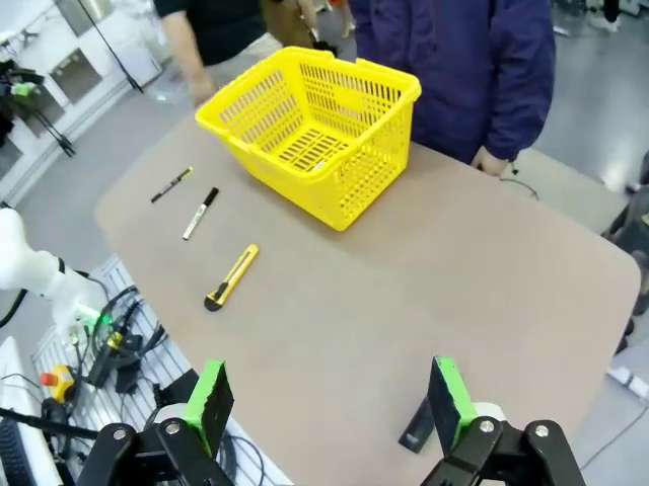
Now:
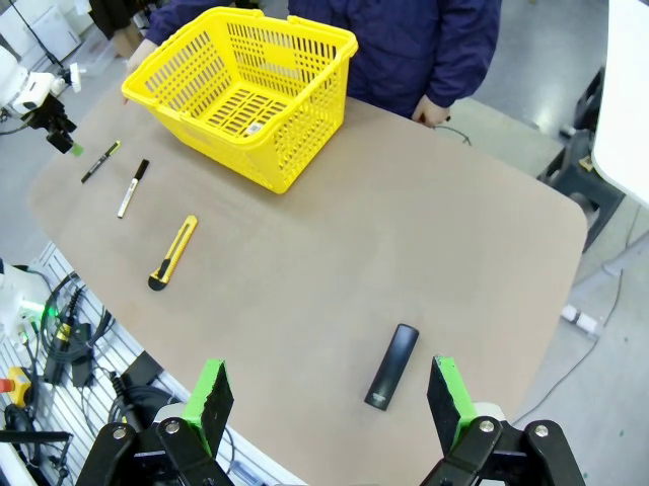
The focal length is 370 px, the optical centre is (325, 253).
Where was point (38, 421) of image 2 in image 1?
[74, 419]
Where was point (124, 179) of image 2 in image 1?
[192, 204]
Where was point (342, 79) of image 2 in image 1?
[406, 123]
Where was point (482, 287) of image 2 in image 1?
[530, 337]
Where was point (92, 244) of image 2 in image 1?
[155, 260]
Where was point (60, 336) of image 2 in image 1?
[110, 343]
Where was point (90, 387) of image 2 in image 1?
[132, 395]
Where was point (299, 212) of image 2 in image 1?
[357, 250]
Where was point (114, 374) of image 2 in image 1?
[157, 386]
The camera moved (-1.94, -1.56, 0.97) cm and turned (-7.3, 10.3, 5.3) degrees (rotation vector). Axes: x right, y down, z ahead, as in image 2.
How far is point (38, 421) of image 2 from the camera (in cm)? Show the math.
Same point in image 1: (74, 419)
Lens distortion: too large to triangulate
Depth by eye ≈ 65.8 cm
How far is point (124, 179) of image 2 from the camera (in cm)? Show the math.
Same point in image 1: (192, 204)
Lens distortion: too large to triangulate
Depth by eye ≈ 69.7 cm
